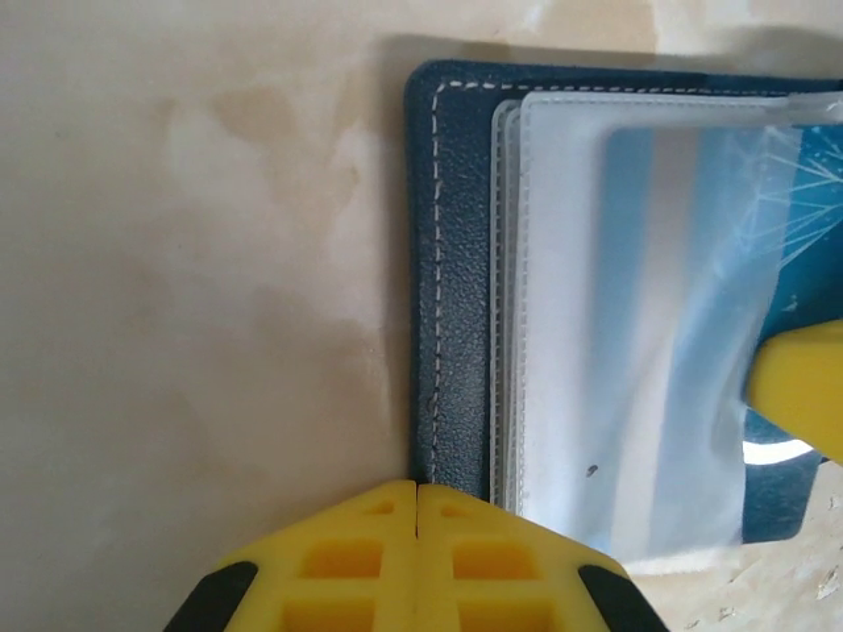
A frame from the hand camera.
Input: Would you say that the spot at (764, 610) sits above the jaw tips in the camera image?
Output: No.
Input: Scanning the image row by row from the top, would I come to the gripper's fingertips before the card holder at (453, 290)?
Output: No.
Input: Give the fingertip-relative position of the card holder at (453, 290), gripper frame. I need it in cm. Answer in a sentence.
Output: You'd move 0.6 cm to the right, 4.0 cm up and 0.7 cm forward.
